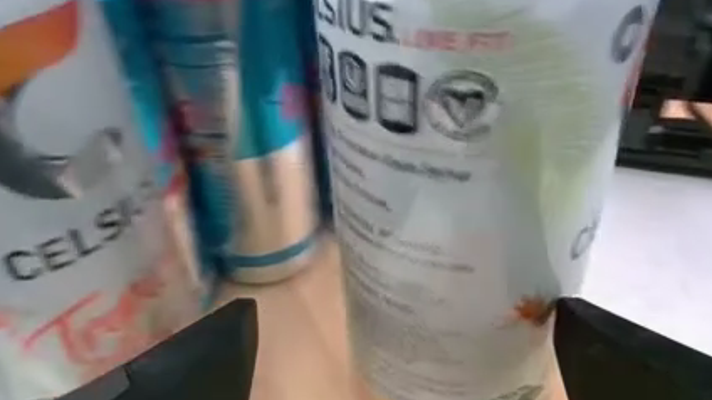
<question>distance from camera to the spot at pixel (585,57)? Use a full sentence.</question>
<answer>The distance between the lens and the spot at pixel (585,57) is 0.08 m.</answer>
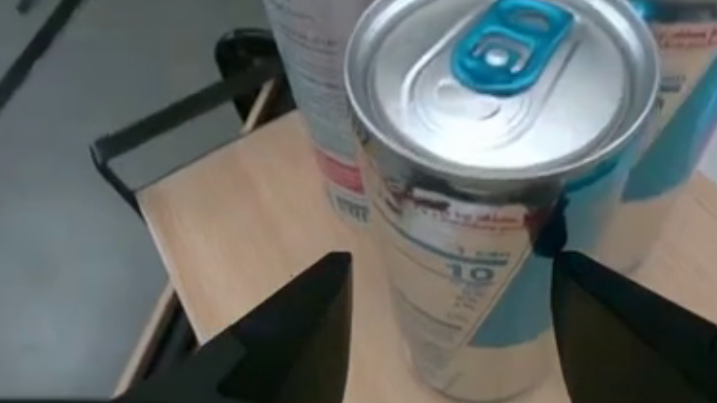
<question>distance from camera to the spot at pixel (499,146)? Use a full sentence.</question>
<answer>The distance between the lens and the spot at pixel (499,146) is 0.10 m.</answer>
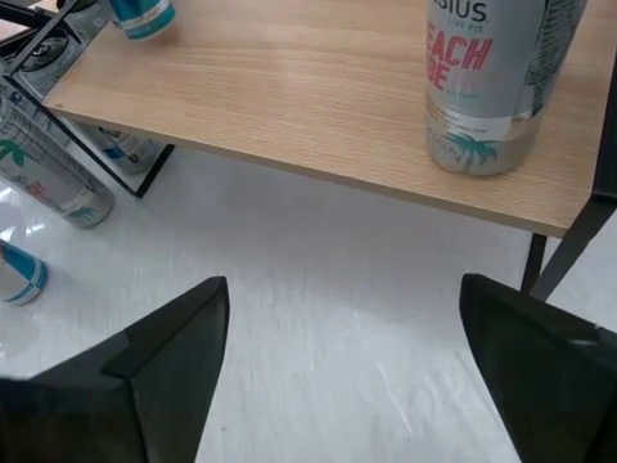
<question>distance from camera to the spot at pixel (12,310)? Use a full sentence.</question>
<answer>The distance between the lens and the spot at pixel (12,310) is 0.44 m.</answer>
